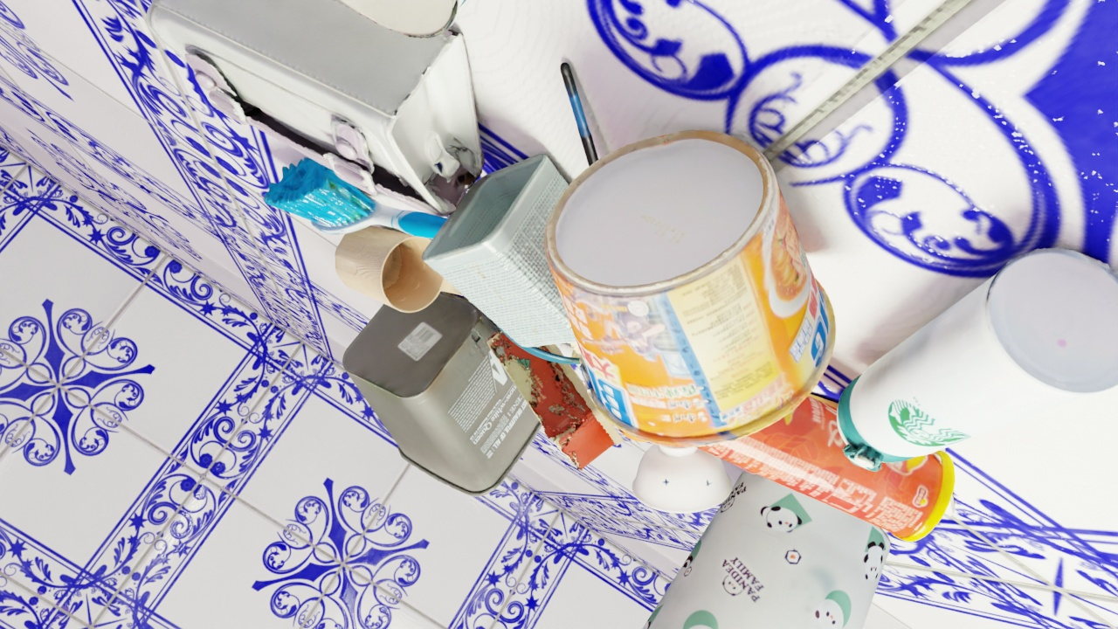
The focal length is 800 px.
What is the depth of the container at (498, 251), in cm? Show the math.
Endpoints: (537, 155), (537, 347)
Physical size ≈ 14.0 cm
Size in pixels = 347 - 155 = 192 px
Depth = focal length · physical size / size in pixels = 800 · 14.0 / 192 = 58.3 cm
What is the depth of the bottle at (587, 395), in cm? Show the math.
Endpoints: (557, 344), (621, 444)
Physical size ≈ 12.4 cm
Size in pixels = √((621 - 557)² + (444 - 344)²) = 119 px
Depth = focal length · physical size / size in pixels = 800 · 12.4 / 119 = 83.4 cm
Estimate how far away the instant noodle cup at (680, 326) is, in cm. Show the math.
Endpoints: (634, 142), (740, 436)
Physical size ≈ 17.0 cm
Size in pixels = √((740 - 634)² + (436 - 142)²) = 313 px
Depth = focal length · physical size / size in pixels = 800 · 17.0 / 313 = 43.5 cm
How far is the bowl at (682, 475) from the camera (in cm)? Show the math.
Endpoints: (632, 483), (733, 482)
Physical size ≈ 11.9 cm
Size in pixels = √((733 - 632)² + (483 - 482)²) = 101 px
Depth = focal length · physical size / size in pixels = 800 · 11.9 / 101 = 94.3 cm
